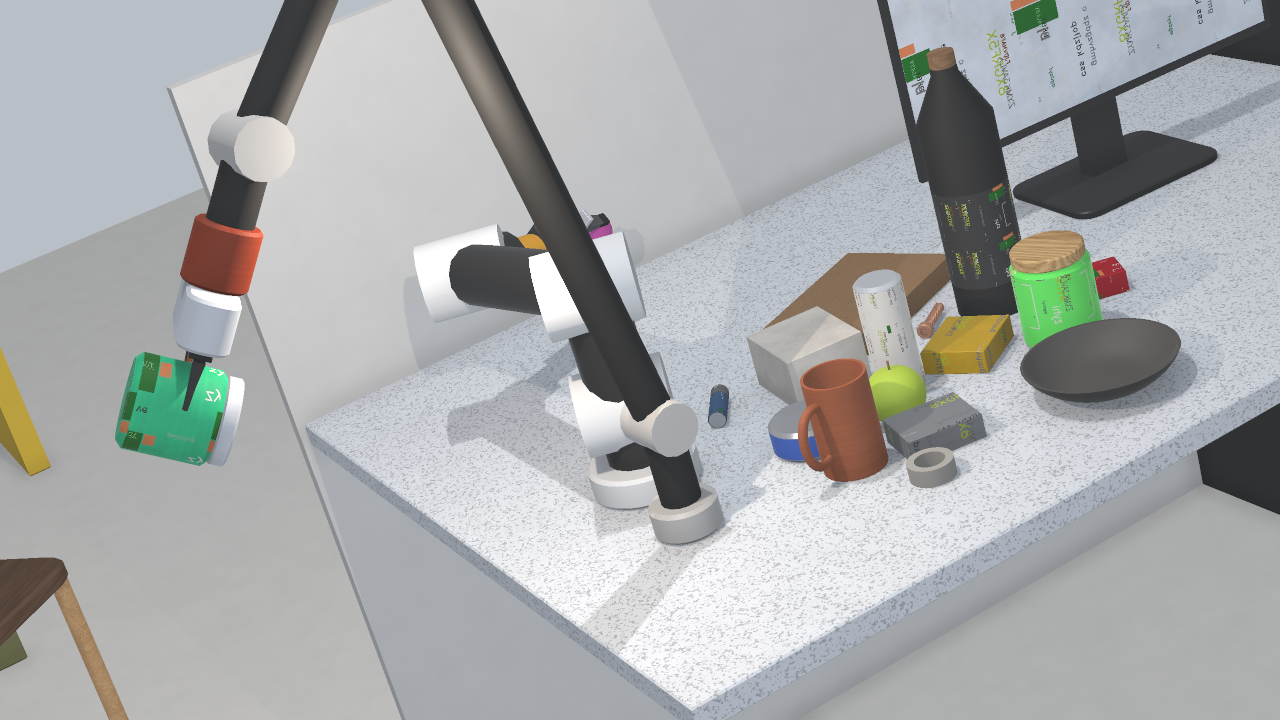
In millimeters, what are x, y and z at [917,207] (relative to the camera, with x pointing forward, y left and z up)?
(2872, -363, 200)

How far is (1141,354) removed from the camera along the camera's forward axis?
7.576 ft

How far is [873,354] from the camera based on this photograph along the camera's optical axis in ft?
7.79

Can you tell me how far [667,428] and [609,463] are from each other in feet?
0.61

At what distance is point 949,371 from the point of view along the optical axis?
2.40 m

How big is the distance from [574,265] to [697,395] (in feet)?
1.58

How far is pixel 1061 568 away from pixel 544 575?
4.689 ft

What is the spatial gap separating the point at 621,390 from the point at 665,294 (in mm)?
682

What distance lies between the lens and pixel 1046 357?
2334 millimetres

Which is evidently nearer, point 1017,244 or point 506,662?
point 1017,244

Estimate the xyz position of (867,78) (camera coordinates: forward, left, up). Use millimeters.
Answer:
(3055, -317, 392)

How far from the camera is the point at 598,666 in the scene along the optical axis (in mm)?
3069

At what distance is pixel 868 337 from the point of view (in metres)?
2.37

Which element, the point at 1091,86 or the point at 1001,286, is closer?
the point at 1001,286

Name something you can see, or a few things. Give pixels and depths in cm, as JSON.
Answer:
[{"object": "jar", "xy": [165, 417], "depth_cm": 187.9}, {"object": "box", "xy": [935, 426], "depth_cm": 224.4}]

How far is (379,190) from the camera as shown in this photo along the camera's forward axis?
107.81 inches

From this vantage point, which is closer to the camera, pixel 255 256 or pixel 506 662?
pixel 255 256

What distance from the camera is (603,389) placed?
7.468 feet
